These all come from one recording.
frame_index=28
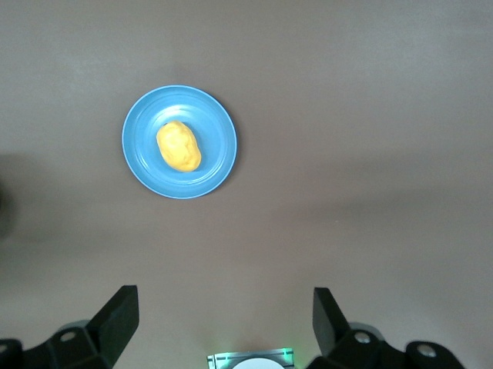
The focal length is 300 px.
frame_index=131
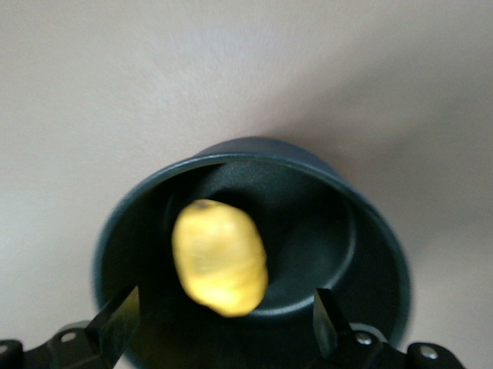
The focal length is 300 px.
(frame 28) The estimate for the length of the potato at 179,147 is 8.9 cm.
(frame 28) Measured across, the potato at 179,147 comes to 6.2 cm.
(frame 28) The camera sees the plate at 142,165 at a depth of 54.0 cm.
